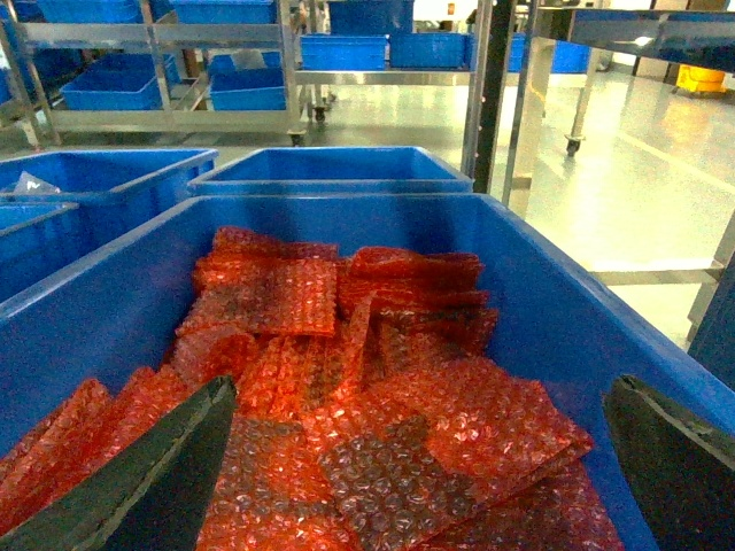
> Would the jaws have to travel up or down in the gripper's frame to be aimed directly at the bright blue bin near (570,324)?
down
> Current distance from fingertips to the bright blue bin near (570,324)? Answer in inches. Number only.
8.8
